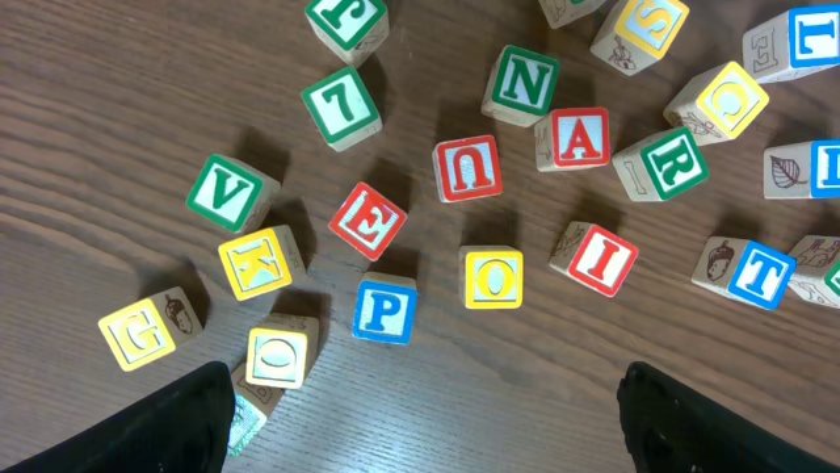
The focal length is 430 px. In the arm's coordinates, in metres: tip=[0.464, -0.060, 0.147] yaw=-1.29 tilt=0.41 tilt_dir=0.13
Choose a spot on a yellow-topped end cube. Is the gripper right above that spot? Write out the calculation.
Yellow-topped end cube: at (491, 263)
Where the gripper would land: (404, 291)
Offset right in the image ~ 0.045 m
Offset up in the image ~ 0.014 m
Image right, in the arm's axes = (cos(yaw), sin(yaw)) = (cos(-1.29), sin(-1.29)) = (0.277, -0.961)
Image up, in the arm's axes = (-sin(yaw), cos(yaw)) = (0.961, 0.277)
Move = offset right * image right + offset up * image up = 0.045 * (0.277, -0.961) + 0.014 * (0.961, 0.277) = (0.026, -0.039) m
Target = tip + move = (0.464, -0.060) + (0.026, -0.039) = (0.490, -0.099) m
Length of the move = sqrt(0.026**2 + (-0.039)**2) = 0.047 m
Lined up (within 0.02 m)? 0.047 >= 0.02, so no
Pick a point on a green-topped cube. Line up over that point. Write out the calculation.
Green-topped cube: at (336, 99)
Where the gripper would land: (404, 291)
Offset right in the image ~ -0.034 m
Offset up in the image ~ 0.096 m
Image right, in the arm's axes = (cos(yaw), sin(yaw)) = (cos(-1.29), sin(-1.29)) = (0.277, -0.961)
Image up, in the arm's axes = (-sin(yaw), cos(yaw)) = (0.961, 0.277)
Move = offset right * image right + offset up * image up = -0.034 * (0.277, -0.961) + 0.096 * (0.961, 0.277) = (0.083, 0.059) m
Target = tip + move = (0.464, -0.060) + (0.083, 0.059) = (0.547, -0.001) m
Length of the move = sqrt(0.083**2 + 0.059**2) = 0.102 m
Lined up to begin with (within 0.02 m)? 0.102 >= 0.02, so no
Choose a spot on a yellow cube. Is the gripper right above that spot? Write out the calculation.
Yellow cube: at (260, 256)
Where the gripper would land: (404, 291)
Offset right in the image ~ -0.072 m
Offset up in the image ~ 0.018 m
Image right, in the arm's axes = (cos(yaw), sin(yaw)) = (cos(-1.29), sin(-1.29)) = (0.277, -0.961)
Image up, in the arm's axes = (-sin(yaw), cos(yaw)) = (0.961, 0.277)
Move = offset right * image right + offset up * image up = -0.072 * (0.277, -0.961) + 0.018 * (0.961, 0.277) = (-0.003, 0.074) m
Target = tip + move = (0.464, -0.060) + (-0.003, 0.074) = (0.461, 0.014) m
Length of the move = sqrt((-0.003)**2 + 0.074**2) = 0.074 m
Lined up (within 0.02 m)? 0.074 >= 0.02, so no
